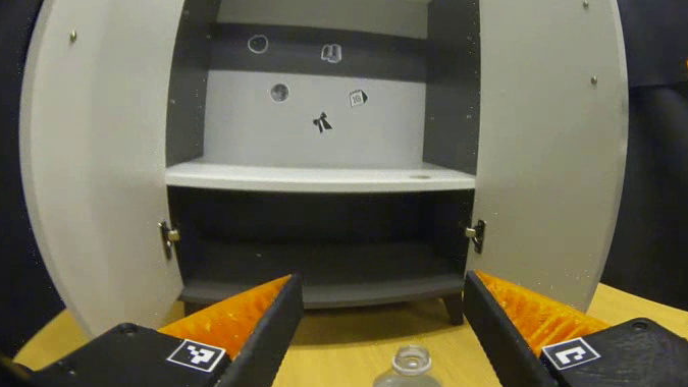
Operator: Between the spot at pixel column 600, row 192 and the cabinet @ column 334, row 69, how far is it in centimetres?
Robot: ~55.3 cm
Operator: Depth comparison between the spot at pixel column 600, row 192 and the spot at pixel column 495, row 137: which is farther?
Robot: The spot at pixel column 495, row 137
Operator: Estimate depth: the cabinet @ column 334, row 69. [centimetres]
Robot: ~62.4 cm
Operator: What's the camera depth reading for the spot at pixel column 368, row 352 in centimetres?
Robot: ~49.0 cm
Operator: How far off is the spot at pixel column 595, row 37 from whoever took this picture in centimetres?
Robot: ~21.1 cm
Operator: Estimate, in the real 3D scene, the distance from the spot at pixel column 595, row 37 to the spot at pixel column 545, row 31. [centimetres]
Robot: ~8.1 cm
